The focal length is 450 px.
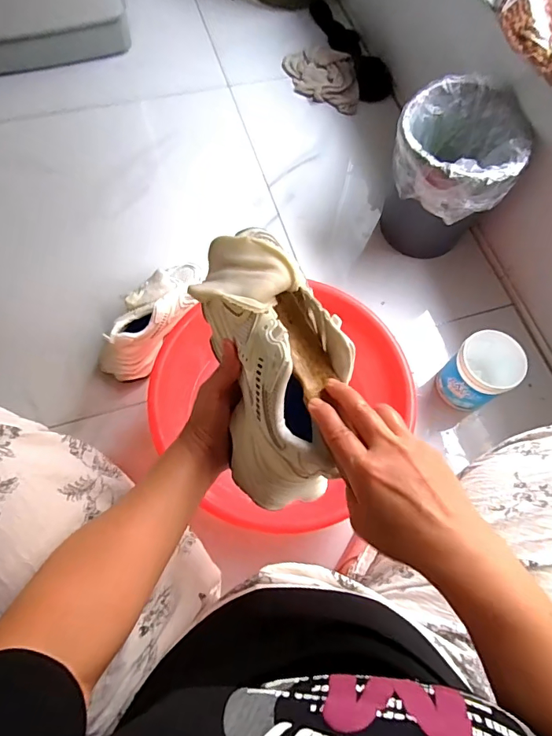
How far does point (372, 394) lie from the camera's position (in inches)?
29.61

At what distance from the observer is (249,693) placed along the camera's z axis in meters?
0.254

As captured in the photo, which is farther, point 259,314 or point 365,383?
point 365,383

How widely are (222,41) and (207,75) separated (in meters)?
0.137

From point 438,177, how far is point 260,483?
0.619 meters

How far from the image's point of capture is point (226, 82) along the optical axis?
3.936 feet

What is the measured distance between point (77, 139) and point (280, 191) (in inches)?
21.30

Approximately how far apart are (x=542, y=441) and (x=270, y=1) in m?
1.511

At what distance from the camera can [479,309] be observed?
0.985m

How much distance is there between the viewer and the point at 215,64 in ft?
3.977

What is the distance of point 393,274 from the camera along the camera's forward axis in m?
1.022

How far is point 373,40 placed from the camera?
1254 mm

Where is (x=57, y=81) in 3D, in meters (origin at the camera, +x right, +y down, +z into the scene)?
(-0.575, -0.755, 1.186)

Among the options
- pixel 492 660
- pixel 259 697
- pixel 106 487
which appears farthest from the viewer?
pixel 106 487

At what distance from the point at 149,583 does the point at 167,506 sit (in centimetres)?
6.0

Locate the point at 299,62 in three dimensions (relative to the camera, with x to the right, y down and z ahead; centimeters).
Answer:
(6.5, -82.4, 121.5)

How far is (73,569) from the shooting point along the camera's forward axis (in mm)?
334

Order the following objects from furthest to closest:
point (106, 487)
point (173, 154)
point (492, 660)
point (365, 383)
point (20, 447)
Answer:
point (173, 154) → point (365, 383) → point (106, 487) → point (20, 447) → point (492, 660)

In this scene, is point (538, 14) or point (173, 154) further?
point (173, 154)

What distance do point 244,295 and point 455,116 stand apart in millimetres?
739

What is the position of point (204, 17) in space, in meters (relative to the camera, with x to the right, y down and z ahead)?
(-0.208, -1.013, 1.302)

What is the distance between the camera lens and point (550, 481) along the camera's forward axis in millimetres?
469

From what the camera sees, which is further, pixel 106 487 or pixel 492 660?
pixel 106 487
